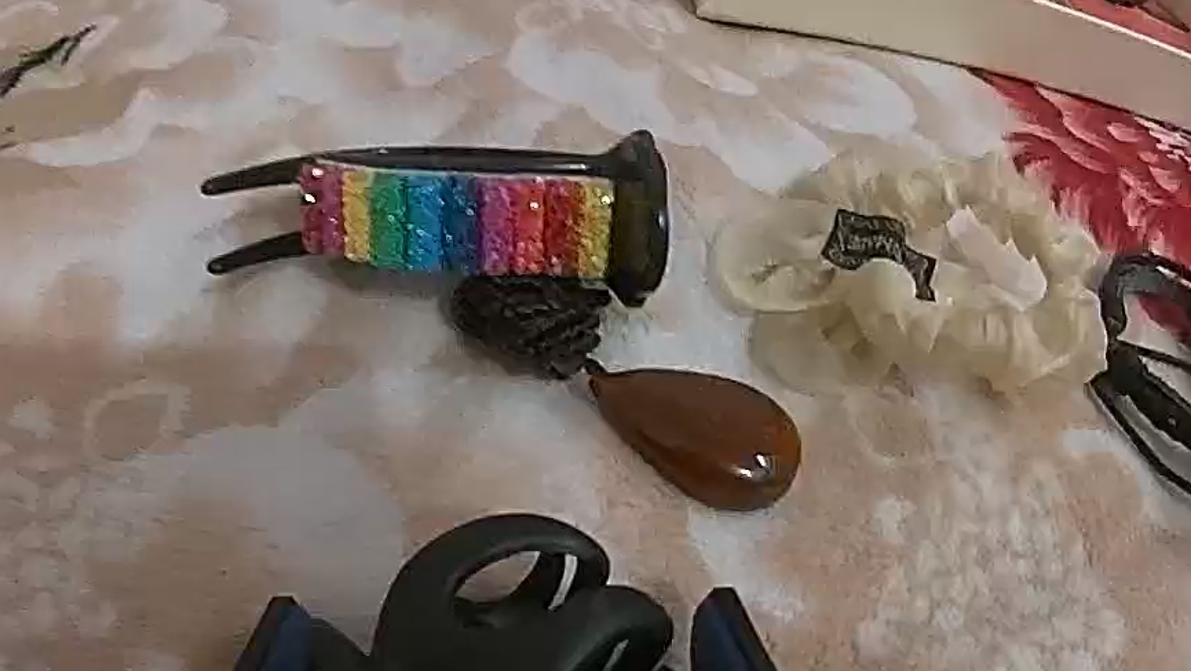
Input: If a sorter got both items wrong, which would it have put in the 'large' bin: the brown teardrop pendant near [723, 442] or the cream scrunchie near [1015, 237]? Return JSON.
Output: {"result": "the brown teardrop pendant"}
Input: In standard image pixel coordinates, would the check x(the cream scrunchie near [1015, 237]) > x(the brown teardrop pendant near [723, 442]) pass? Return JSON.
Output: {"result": "yes"}
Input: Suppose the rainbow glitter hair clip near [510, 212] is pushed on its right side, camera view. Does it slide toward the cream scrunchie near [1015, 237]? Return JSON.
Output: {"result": "no"}
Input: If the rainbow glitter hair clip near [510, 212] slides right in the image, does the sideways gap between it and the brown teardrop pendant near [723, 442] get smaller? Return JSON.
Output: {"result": "yes"}
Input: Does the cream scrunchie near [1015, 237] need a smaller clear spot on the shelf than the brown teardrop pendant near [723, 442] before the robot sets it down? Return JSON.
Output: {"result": "no"}
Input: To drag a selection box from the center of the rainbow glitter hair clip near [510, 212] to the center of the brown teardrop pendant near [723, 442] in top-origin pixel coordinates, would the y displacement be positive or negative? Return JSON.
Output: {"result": "positive"}
